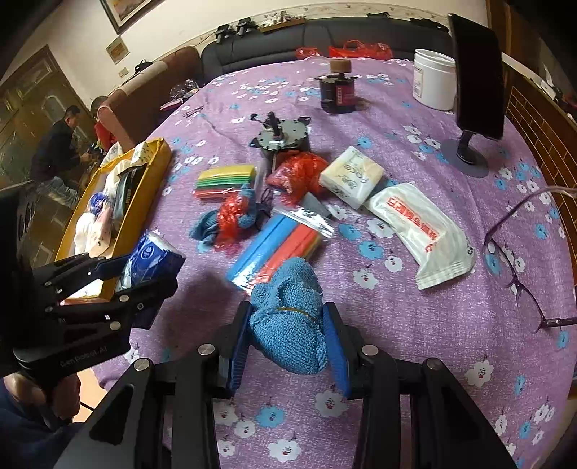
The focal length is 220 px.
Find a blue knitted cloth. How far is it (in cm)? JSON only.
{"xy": [285, 323], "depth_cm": 10.0}
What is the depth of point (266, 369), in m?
0.16
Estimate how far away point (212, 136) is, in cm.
36.0
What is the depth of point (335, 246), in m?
0.20
